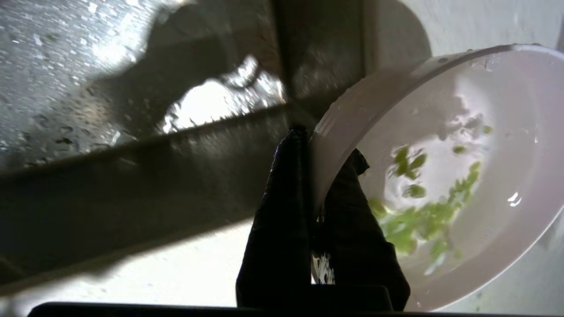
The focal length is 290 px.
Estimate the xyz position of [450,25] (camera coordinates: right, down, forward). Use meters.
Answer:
(0.134, -0.111, 0.230)

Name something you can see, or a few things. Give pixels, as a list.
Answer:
- chopped greens (423,211)

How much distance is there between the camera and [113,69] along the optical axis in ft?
1.166

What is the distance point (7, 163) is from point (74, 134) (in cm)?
9.0

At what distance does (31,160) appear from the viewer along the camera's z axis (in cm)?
36.9

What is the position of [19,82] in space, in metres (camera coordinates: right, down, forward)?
(-0.317, -0.097, 0.339)

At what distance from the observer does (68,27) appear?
33.0cm

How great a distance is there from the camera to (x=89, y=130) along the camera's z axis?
0.375 meters

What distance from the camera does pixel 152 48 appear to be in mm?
354

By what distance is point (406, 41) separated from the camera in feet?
0.741

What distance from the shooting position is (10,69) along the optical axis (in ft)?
1.089

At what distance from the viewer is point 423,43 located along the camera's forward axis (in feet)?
0.757

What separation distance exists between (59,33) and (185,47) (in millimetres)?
141
